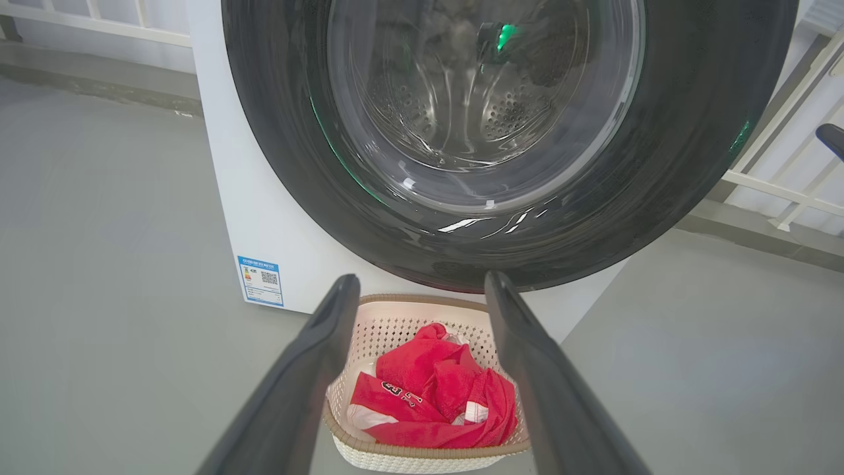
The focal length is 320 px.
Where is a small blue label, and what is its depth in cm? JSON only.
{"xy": [259, 272], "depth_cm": 52.1}
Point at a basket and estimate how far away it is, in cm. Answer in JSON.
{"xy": [393, 315], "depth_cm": 50.6}
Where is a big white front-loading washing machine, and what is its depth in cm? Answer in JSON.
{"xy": [455, 137], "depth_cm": 40.9}
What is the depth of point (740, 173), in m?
1.226
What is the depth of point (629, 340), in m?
0.696
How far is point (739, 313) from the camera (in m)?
0.848
